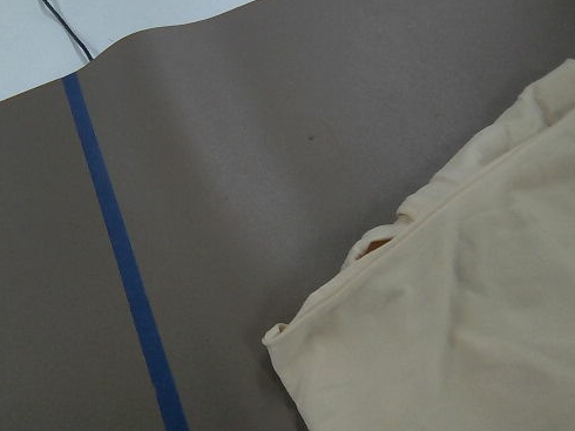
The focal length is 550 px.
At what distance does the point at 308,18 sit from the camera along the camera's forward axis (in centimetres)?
35.2

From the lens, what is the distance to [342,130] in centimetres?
31.2

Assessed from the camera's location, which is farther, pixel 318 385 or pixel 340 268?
pixel 340 268

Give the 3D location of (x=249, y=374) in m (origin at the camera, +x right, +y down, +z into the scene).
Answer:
(-0.018, 0.074, 0.256)

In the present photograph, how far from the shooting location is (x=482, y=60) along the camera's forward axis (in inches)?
12.81

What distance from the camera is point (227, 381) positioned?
255 millimetres

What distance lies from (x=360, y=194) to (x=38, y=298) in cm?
17.9

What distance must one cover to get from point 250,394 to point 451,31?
24.2 cm

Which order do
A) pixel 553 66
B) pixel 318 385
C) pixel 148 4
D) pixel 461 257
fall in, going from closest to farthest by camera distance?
1. pixel 318 385
2. pixel 461 257
3. pixel 553 66
4. pixel 148 4

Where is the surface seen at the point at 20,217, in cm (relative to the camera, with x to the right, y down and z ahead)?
(-15.2, 0.1, 30.3)

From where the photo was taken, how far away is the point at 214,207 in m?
0.297

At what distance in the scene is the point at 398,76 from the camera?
12.81 inches

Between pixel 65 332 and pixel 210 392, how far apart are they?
82 mm

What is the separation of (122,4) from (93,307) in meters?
0.361

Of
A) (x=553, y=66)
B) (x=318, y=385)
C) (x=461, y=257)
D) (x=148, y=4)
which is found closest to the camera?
(x=318, y=385)

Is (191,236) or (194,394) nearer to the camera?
(194,394)

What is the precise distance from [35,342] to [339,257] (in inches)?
6.30

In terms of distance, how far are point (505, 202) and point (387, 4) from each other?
0.152m

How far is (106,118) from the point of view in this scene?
330mm

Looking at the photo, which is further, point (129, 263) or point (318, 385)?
point (129, 263)

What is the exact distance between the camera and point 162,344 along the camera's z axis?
0.870ft

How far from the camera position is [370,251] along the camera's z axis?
0.911 ft

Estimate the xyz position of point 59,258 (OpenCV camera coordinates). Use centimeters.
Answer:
(-12.4, 2.4, 29.0)
